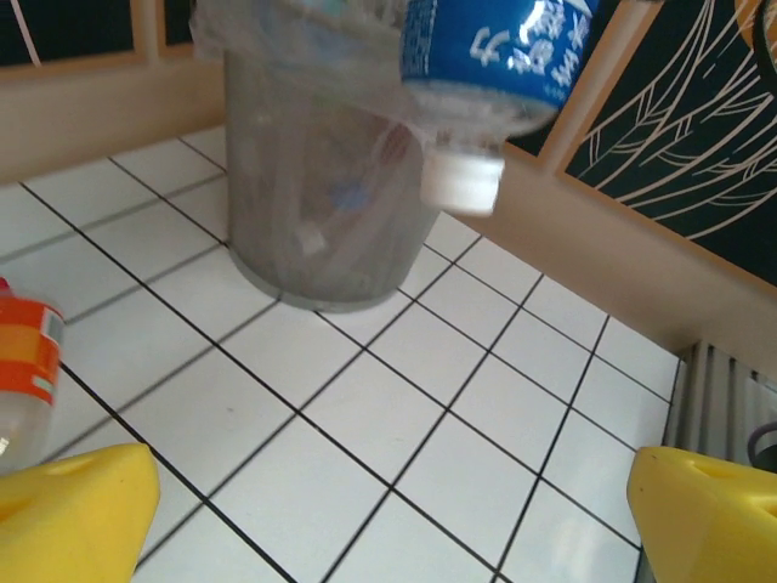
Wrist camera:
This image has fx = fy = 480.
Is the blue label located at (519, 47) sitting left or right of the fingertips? That's right.
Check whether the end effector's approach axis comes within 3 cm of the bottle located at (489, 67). no
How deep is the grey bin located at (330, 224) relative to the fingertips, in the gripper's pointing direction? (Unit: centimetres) Estimated 32.6 cm.
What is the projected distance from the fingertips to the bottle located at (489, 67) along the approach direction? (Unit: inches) Approximately 4.0 in.
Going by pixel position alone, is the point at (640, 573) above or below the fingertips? The point at (640, 573) appears below the fingertips in the image.
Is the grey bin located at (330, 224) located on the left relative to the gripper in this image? yes
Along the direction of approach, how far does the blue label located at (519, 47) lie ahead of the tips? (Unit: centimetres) Roughly 10.1 cm.
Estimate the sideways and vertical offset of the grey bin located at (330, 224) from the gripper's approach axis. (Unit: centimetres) Shift 5.1 cm left and 5.7 cm down.
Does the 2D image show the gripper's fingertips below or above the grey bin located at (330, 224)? In the 2D image, the gripper's fingertips are below the grey bin located at (330, 224).
